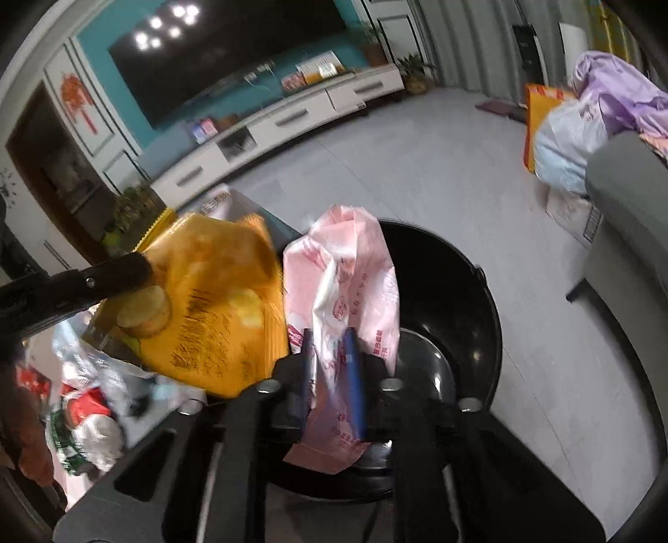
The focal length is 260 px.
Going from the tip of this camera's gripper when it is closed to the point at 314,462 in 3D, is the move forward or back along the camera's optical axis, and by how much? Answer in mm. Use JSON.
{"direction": "back", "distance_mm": 35}

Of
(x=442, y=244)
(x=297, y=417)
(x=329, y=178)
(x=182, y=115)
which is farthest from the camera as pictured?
(x=182, y=115)

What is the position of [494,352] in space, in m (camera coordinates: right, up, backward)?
(0.092, -0.046, -0.118)

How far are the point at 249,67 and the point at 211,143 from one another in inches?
26.39

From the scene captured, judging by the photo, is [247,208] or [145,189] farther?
[145,189]

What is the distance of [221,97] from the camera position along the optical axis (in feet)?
4.84

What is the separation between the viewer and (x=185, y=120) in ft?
4.62

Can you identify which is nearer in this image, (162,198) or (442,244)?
(442,244)

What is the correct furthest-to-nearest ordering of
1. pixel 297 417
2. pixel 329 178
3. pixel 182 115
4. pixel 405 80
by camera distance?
pixel 405 80 → pixel 182 115 → pixel 329 178 → pixel 297 417

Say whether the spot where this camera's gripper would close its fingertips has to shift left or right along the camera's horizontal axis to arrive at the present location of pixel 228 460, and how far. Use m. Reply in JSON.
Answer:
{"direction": "left", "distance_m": 0.025}

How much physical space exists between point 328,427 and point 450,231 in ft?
2.47

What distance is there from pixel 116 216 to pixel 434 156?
2.32m

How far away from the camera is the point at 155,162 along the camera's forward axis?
146.6 cm

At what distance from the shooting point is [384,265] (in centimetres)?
13.1

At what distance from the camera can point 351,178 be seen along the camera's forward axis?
1131mm

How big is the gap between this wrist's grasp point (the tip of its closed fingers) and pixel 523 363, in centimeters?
53.3

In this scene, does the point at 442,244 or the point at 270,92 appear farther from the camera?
the point at 270,92

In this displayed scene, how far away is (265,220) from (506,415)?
0.65 m

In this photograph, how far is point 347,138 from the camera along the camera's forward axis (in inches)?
58.63

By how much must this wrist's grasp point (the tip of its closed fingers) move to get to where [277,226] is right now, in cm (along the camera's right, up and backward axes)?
(-11.8, 13.3, -41.6)

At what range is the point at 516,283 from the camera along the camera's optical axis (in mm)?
535

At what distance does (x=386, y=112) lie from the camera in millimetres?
1607

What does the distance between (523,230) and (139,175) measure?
99.49 inches

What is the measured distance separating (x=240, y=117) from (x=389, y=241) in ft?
5.88

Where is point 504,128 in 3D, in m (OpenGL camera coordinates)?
(0.961, 0.791, -1.011)

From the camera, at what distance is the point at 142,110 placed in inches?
49.75

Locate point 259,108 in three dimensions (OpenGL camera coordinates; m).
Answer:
(-0.495, 1.134, -1.483)
